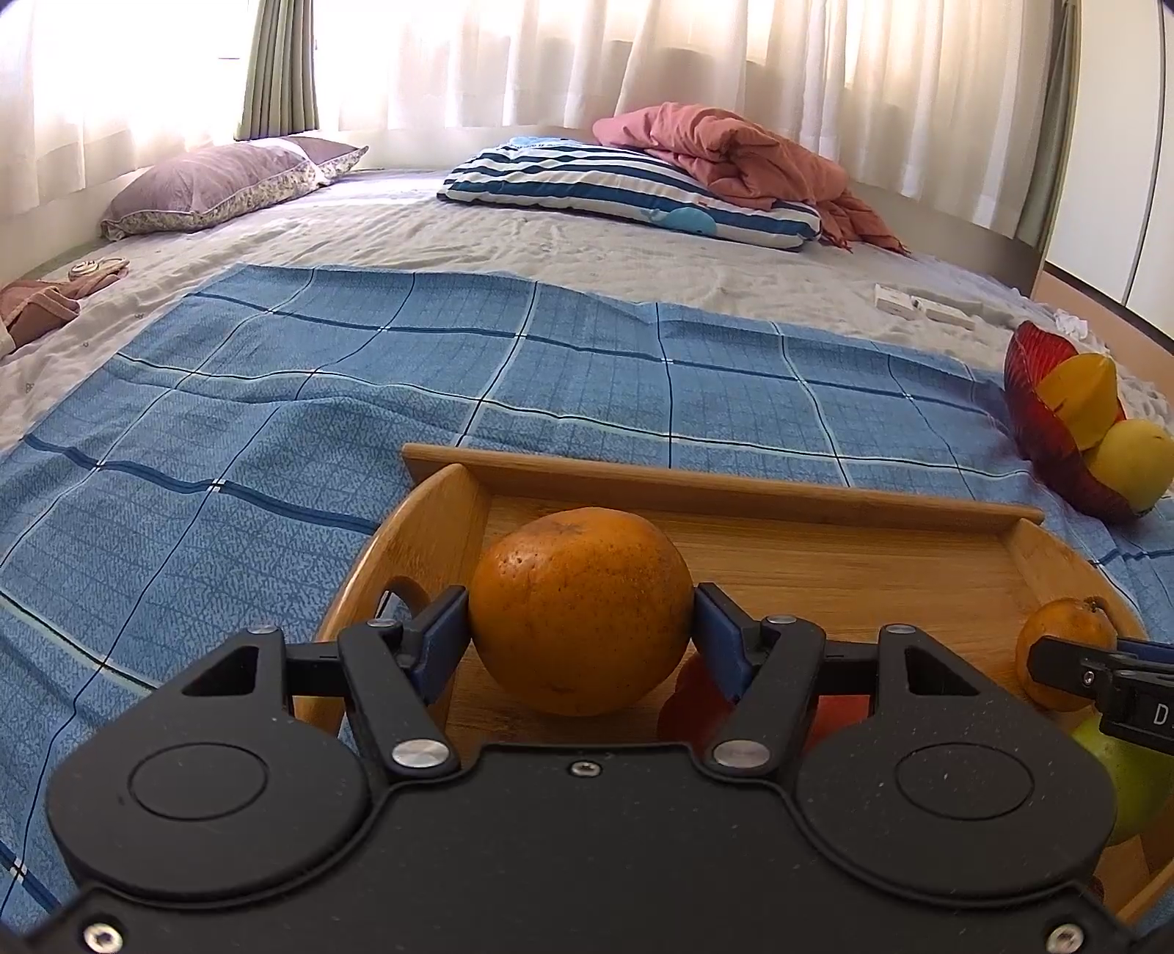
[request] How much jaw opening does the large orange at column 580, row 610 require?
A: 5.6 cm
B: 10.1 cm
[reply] A
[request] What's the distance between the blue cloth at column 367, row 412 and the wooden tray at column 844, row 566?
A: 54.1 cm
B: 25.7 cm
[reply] B
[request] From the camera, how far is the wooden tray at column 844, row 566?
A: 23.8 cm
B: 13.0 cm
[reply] A
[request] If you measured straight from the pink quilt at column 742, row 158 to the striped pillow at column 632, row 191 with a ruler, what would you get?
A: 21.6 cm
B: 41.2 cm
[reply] A
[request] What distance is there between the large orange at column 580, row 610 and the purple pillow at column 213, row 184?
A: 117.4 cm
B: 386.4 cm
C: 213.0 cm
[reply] A
